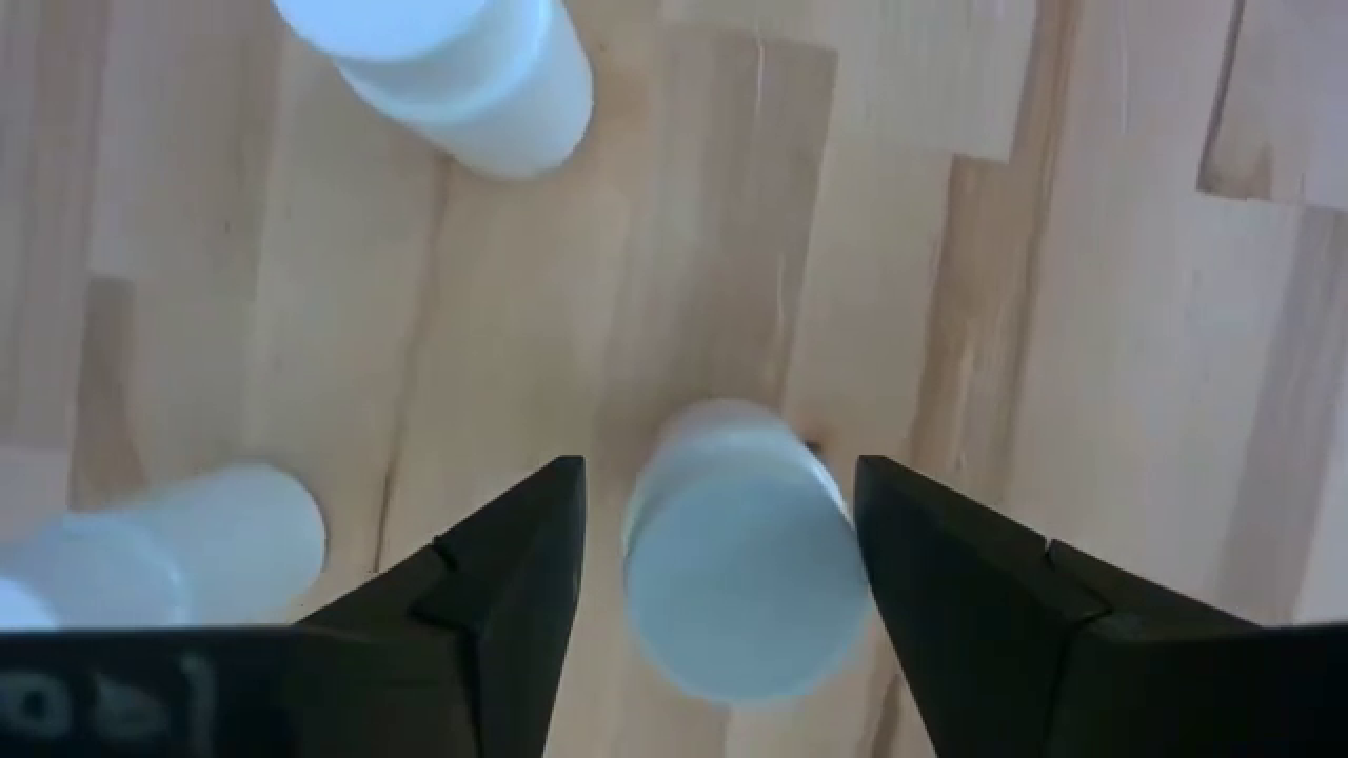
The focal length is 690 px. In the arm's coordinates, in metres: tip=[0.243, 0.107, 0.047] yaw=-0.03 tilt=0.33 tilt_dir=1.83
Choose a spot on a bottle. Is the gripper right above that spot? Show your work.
Bottle: pixel (742, 556)
Spot straight below the gripper: (734, 491)
Error right in the picture: about 0.001 m
Error up in the picture: about -0.007 m
Picture right, in the arm's axes = (cos(yaw), sin(yaw)) = (cos(-0.03), sin(-0.03)) = (1.000, -0.030)
Picture up, in the arm's axes = (-sin(yaw), cos(yaw)) = (0.030, 1.000)
Move = error right * picture right + error up * picture up = 0.001 * (1.000, -0.030) + (-0.007) * (0.030, 1.000) = (0.001, -0.007) m
New position = tip + move = (0.243, 0.107) + (0.001, -0.007) = (0.244, 0.100) m
Distance to move = sqrt(0.001^2 + (-0.007)^2) = 0.007 m
Lined up (within 0.02 m)? 0.007 < 0.02, so yes
